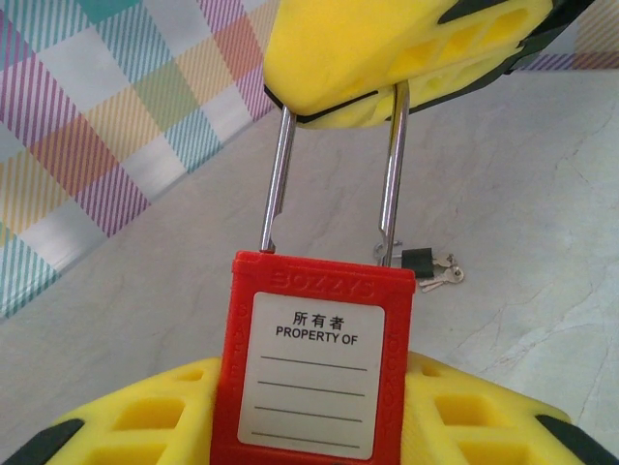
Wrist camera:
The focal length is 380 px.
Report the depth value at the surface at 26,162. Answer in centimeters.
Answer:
52.0cm.
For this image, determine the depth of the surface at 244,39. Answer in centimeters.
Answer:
71.0cm.
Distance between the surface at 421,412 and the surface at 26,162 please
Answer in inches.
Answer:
24.5in.
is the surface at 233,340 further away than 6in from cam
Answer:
No.
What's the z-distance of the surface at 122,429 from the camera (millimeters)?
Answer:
64mm.
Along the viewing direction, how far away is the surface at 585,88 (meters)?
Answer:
0.477m.
